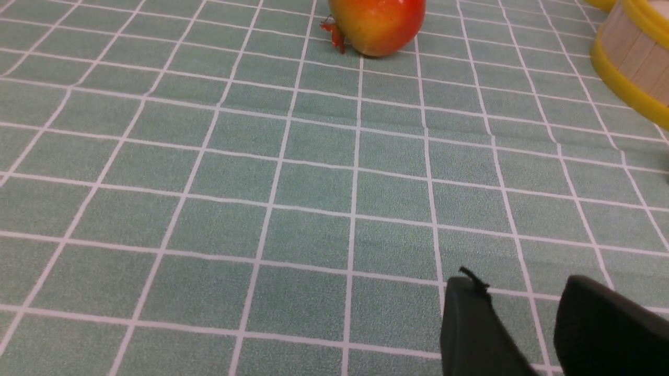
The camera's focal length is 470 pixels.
Estimate the distance from the camera to the point at [649, 202]. (Unit: centimetres) Number only.
32.1
how far away is the point at [161, 345] from the camera in this shot
(Unit: centimetres) Number only.
21.0
How much distance lies between the point at [407, 162] and the point at [161, 345], point to point, in centimetres? Number only.
18.6
